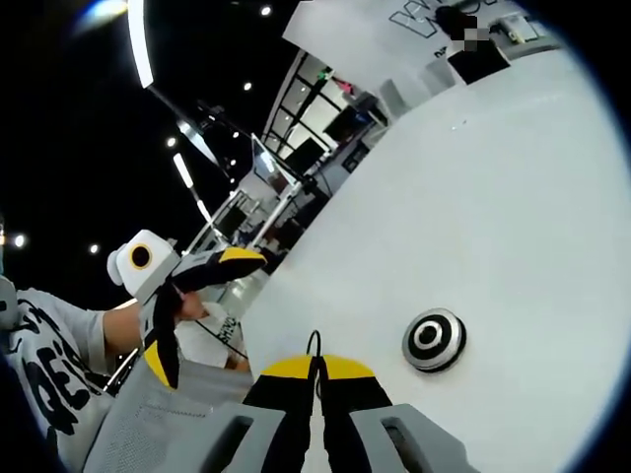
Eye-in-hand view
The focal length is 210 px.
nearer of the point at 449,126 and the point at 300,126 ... point at 449,126
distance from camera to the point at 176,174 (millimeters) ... 2582
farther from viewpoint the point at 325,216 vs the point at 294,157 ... point at 294,157
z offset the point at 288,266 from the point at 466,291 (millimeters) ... 398
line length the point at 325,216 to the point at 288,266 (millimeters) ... 177
